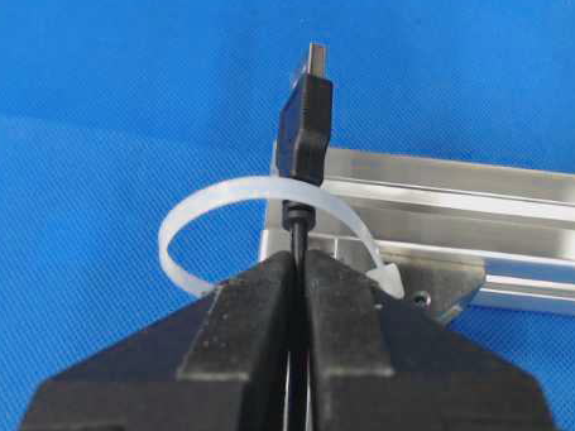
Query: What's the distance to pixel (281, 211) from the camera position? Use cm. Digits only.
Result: 20.5
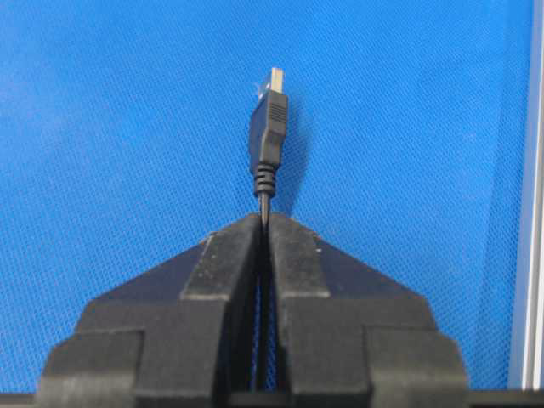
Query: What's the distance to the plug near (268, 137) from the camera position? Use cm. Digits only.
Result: 15.5
